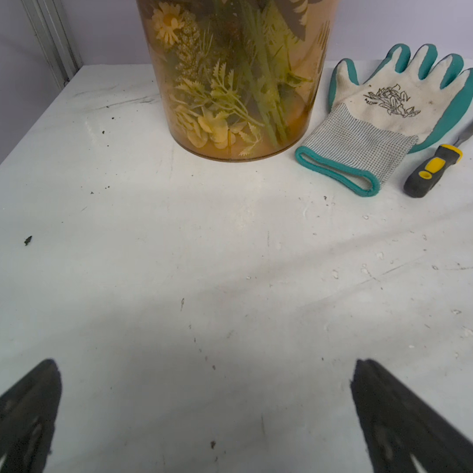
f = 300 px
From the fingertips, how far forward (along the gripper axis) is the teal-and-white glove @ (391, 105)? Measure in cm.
about 21.8 cm
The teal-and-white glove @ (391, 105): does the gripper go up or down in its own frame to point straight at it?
up
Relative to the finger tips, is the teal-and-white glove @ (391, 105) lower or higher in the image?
higher
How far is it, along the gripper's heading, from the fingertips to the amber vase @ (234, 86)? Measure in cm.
about 16.8 cm
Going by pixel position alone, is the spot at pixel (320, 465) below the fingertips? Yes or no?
yes
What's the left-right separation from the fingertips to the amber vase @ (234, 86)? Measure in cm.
1.7 cm right
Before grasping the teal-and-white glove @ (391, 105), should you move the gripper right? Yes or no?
yes
